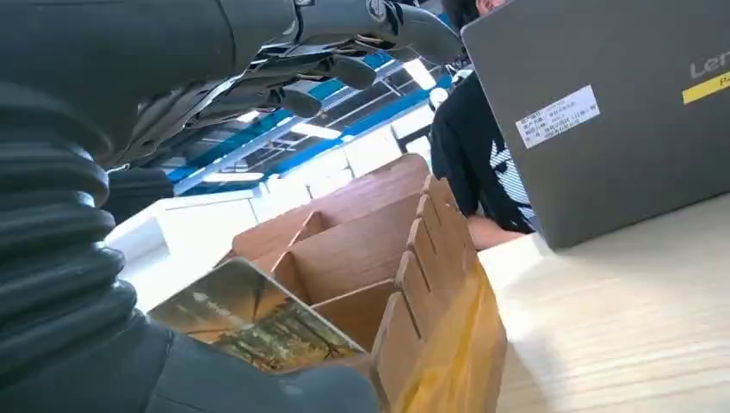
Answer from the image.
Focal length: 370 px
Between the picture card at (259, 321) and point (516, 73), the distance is twenty-nine centimetres.
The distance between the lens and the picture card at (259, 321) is twelve centimetres.
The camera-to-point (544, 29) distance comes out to twenty-nine centimetres.
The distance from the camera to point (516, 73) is thirty-one centimetres.
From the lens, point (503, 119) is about thirty-three centimetres away.
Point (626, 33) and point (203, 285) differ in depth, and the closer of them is point (203, 285).
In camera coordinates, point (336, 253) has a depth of twenty-four centimetres.
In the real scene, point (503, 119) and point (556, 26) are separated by eight centimetres, point to point.
